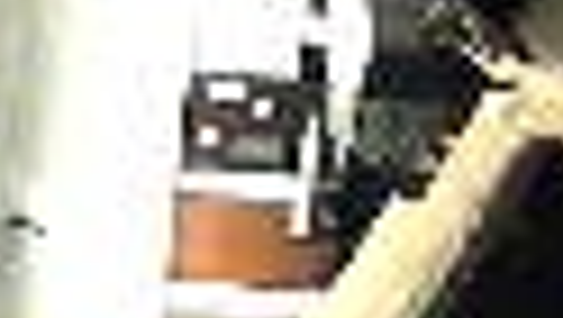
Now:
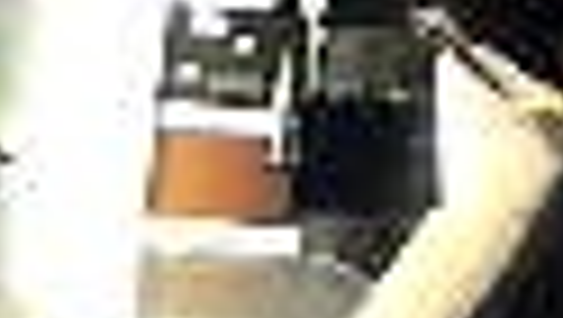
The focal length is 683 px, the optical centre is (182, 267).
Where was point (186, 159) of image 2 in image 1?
[205, 223]
